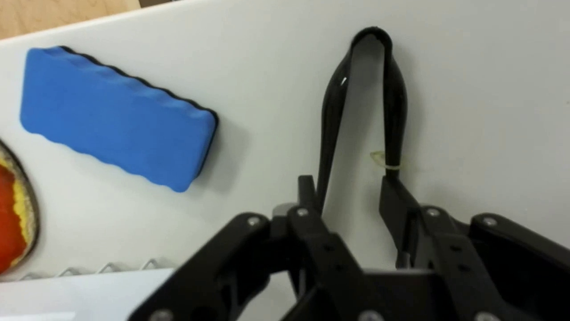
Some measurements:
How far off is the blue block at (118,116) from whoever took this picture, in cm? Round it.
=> Measured from the camera, the blue block at (118,116) is 19 cm away.
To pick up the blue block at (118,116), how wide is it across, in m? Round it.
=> Measured across, the blue block at (118,116) comes to 0.05 m.
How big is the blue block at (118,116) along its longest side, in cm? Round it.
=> The longest measurement of the blue block at (118,116) is around 11 cm.
